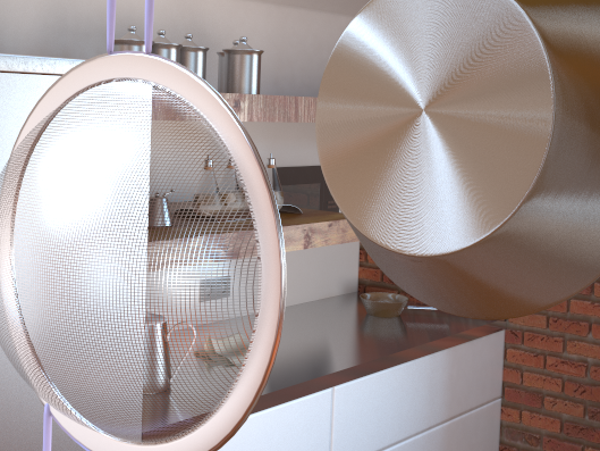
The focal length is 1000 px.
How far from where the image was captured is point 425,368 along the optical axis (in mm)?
3583

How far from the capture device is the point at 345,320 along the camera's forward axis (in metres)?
3.87

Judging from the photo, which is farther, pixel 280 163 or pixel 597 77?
pixel 280 163

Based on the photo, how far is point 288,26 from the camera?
12.8 feet

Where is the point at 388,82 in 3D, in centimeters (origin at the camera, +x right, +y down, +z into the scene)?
(4, -7, 46)

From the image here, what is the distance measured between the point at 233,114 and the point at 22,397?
175cm

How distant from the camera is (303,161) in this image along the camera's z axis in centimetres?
407

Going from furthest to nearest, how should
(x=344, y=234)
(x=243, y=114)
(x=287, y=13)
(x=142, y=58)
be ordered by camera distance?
(x=287, y=13) → (x=344, y=234) → (x=243, y=114) → (x=142, y=58)

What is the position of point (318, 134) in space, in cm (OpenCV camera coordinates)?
(1, -4, 49)

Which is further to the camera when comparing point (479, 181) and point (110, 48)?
point (110, 48)

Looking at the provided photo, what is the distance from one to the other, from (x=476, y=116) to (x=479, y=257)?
62 mm

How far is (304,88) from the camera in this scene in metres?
4.02

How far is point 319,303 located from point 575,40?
3.77 m

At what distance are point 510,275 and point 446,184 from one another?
5cm

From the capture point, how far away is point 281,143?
394 centimetres

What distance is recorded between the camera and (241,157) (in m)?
0.58

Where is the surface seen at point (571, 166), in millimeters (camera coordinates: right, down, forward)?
(113, -25, 419)

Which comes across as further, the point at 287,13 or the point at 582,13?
the point at 287,13

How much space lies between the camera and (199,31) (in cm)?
350

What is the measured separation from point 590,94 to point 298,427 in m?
2.68

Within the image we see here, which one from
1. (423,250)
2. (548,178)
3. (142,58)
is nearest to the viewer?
(548,178)

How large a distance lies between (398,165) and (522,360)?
371 centimetres

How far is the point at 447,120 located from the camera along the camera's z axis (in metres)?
0.44
